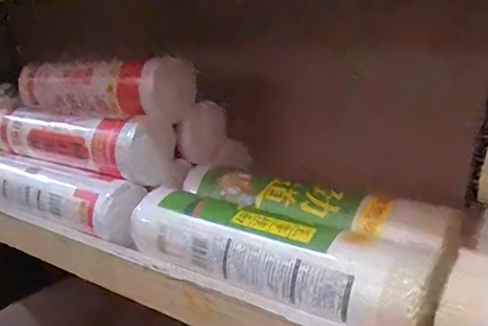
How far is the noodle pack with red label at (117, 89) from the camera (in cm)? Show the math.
Opposite edges: (19, 75), (196, 92)
Physical span ≈ 19.6 cm
Span in pixels = sqrt((196 - 19)^2 + (92 - 75)^2) = 178 px
Focal length ≈ 490 px
Distance from the camera = focal length * physical span / span in pixels = 490 * 19.6 / 178 = 54.0 cm
